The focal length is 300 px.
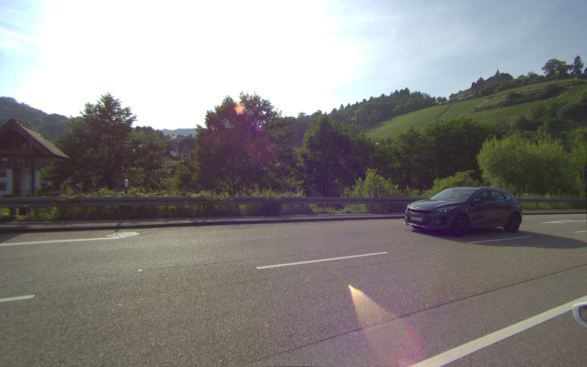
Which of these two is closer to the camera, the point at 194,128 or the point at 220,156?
the point at 220,156

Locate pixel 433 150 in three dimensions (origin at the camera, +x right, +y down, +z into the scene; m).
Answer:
(27.04, -6.67, 58.82)

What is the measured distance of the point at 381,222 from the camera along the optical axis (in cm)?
1111

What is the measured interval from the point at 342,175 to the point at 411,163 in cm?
2482

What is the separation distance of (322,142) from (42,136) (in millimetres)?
29759

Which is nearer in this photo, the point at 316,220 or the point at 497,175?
the point at 316,220

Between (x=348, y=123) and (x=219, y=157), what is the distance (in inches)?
1018

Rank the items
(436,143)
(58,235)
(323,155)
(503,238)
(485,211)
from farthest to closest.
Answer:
1. (436,143)
2. (323,155)
3. (485,211)
4. (503,238)
5. (58,235)

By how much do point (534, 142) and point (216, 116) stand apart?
2863cm

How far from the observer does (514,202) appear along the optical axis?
10.2m

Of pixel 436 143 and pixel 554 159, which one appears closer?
pixel 554 159

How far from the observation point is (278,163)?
37520mm

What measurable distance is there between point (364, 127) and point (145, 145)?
31.0 m

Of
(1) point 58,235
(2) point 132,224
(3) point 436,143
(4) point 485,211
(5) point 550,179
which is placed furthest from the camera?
(3) point 436,143

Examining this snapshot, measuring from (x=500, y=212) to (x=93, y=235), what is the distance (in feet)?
39.0

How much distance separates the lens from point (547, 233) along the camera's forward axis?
9.56 m

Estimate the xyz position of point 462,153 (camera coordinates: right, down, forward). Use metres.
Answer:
(32.10, -6.06, 58.09)

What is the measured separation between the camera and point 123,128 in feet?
73.8

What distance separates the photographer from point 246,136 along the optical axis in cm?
2986

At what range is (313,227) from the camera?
9525 mm

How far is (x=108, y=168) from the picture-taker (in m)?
20.2

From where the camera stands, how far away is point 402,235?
846 centimetres

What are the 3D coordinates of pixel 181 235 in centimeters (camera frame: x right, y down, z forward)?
(-291, 122, 768)
